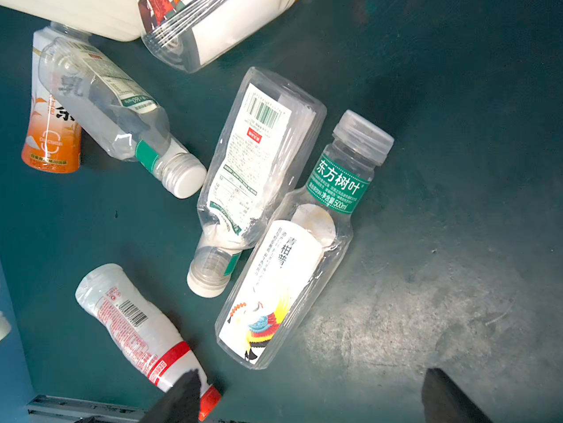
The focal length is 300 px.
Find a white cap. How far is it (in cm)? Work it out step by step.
Position in the image: (364, 138)
Endpoints: (339, 121), (387, 153)
Span in the image = sqrt((387 - 339)**2 + (153 - 121)**2) = 58 px
Real span ~ 3.8 cm
Distance from the camera = focal length * real span / span in the image = 300 * 3.8 / 58 = 19.7 cm
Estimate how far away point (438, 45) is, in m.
0.21
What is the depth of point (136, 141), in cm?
29.2
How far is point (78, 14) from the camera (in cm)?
28.5
